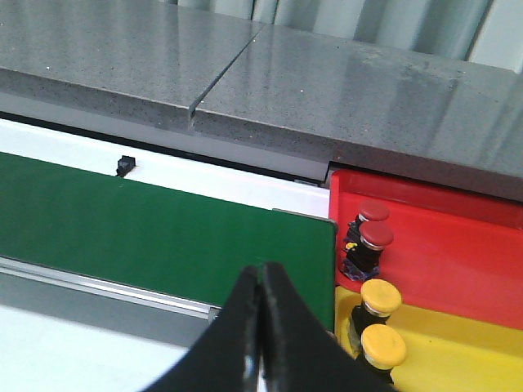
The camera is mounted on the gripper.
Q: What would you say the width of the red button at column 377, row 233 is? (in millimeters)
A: Approx. 35 millimeters.
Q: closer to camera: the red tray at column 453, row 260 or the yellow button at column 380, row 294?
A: The yellow button.
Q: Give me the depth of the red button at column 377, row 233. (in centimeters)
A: Approx. 44.6 centimeters.
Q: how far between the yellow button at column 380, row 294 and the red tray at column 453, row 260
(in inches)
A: Approx. 8.6 inches.
